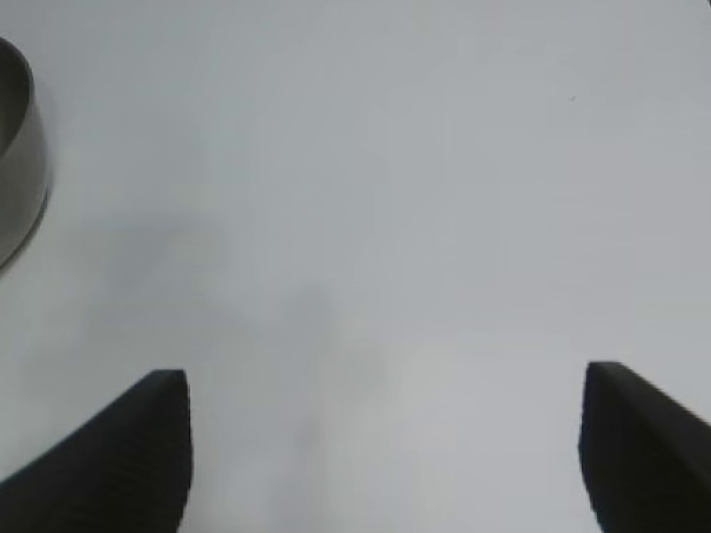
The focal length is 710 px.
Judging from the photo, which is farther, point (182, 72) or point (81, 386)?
point (182, 72)

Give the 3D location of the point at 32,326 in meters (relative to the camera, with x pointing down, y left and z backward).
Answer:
(0.033, 0.178, -0.403)

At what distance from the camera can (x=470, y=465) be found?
338 millimetres

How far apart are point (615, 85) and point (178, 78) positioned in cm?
30.8

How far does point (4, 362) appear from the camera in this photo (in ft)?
1.28

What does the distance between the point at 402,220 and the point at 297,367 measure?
11.1 centimetres

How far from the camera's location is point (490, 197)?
43.0 cm

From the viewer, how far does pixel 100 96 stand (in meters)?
0.51

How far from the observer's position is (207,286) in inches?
16.08

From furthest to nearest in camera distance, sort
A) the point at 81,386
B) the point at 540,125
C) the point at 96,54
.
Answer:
the point at 96,54, the point at 540,125, the point at 81,386

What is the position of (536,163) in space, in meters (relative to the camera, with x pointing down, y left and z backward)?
(-0.065, -0.114, -0.443)

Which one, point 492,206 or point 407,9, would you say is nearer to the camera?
point 492,206

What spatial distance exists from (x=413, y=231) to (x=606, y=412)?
313 mm

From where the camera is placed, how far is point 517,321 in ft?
1.25

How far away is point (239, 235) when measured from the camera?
1.403 ft

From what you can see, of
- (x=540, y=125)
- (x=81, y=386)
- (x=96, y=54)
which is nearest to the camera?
(x=81, y=386)

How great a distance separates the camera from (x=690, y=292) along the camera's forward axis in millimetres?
381

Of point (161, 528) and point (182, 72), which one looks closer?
point (161, 528)

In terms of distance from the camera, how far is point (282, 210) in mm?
436

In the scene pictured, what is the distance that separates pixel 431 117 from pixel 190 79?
178mm

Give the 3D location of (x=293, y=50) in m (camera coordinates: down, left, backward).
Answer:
(-0.161, 0.046, -0.525)

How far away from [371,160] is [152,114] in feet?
0.53

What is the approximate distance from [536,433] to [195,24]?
40.0 cm
